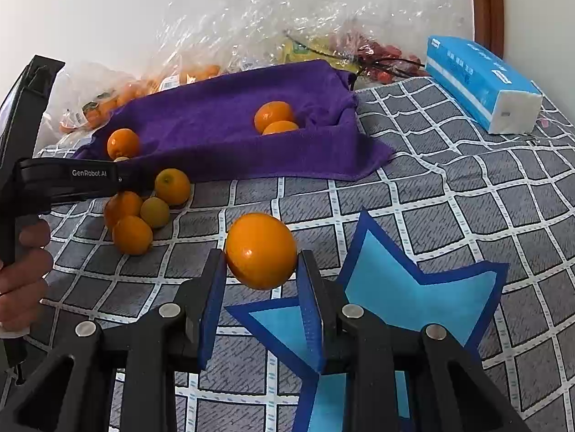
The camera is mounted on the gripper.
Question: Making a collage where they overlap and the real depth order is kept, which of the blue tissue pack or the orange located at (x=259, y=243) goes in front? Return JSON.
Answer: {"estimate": "the orange"}

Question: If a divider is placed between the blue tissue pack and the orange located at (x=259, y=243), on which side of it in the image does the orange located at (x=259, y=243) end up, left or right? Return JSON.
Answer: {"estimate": "left"}

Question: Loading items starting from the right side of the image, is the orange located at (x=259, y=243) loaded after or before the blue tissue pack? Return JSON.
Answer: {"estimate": "after"}

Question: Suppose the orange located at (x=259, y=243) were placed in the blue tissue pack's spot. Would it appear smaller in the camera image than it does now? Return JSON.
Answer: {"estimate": "yes"}

